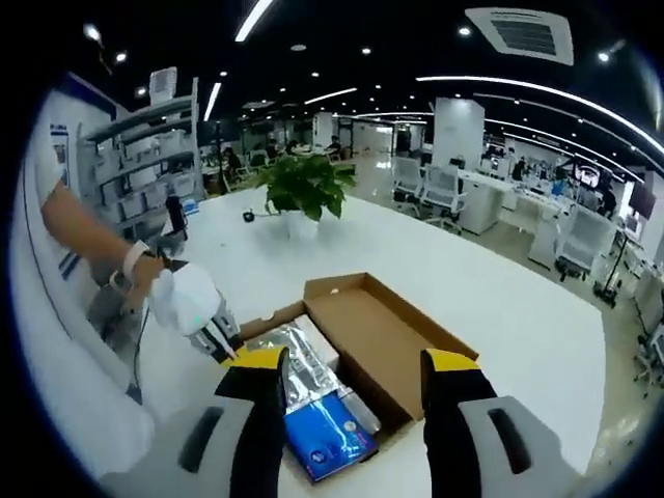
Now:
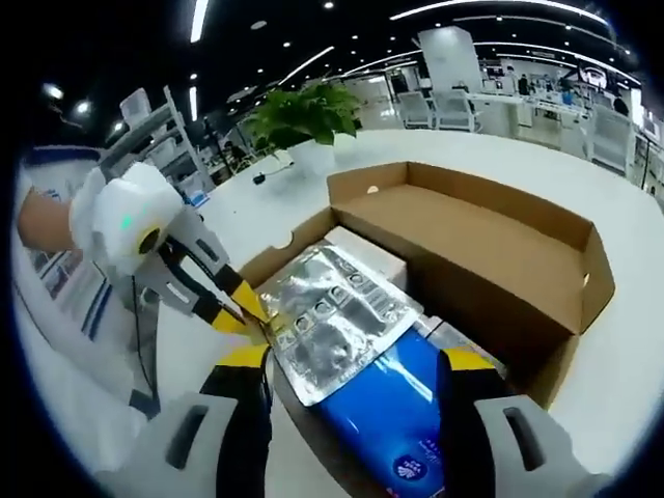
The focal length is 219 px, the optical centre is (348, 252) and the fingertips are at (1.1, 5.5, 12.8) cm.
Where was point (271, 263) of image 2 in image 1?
[257, 328]
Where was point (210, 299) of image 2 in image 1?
[223, 350]
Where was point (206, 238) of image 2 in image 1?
[226, 315]
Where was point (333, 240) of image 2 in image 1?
[299, 324]
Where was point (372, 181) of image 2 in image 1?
[336, 285]
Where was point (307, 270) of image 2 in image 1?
[280, 342]
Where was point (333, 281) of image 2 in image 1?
[296, 355]
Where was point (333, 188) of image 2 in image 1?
[308, 287]
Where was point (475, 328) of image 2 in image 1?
[369, 399]
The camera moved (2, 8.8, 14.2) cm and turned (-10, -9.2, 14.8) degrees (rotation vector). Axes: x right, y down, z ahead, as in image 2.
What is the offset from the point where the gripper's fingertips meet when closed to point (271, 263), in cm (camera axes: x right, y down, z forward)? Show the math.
Same point in image 1: (257, 328)
Lens distortion: too large to triangulate
Estimated depth ≈ 25.2 cm
Right of the camera ≈ -9.3 cm
Down from the camera ≈ 1.2 cm
Offset = (right, down, depth) − fingertips = (-9.3, 1.2, 25.2) − (1.1, 5.5, 12.8) = (-10.4, -4.3, 12.4) cm
Is that point where the fingertips would close? no
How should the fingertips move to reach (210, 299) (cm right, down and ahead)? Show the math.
Same point in image 1: (223, 350)
Lens distortion: large, but it mostly cancels out here
With the camera's turn undone = (223, 350) rotated by (10, 9.2, -14.8) degrees = (292, 323)
Disparity in x = 292 − 210 = 82 px
Pixels from centre = 292 − 348 = -56 px
Depth = (focal length × move right − pixels from centre × move ahead) / disparity = (219 × 2 − (-56) × 14.2) / 82 = (438 − (-795.2)) / 82 = 1233.2 / 82 = 15.0 cm
Right of the camera ≈ -11.3 cm
Down from the camera ≈ 3.8 cm
Offset = (right, down, depth) − fingertips = (-11.3, 3.8, 15.0) − (1.1, 5.5, 12.8) = (-12.4, -1.7, 2.2) cm
Is that point where the fingertips would close? no
